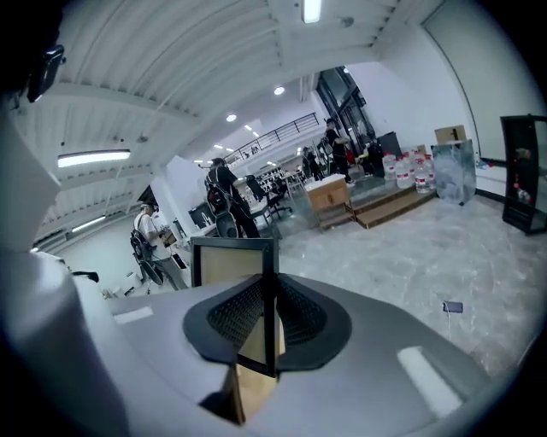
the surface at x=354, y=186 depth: 2.7 m.
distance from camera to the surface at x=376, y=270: 1.0 m.
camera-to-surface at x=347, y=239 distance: 1.6 m.
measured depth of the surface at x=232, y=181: 1.7 m.
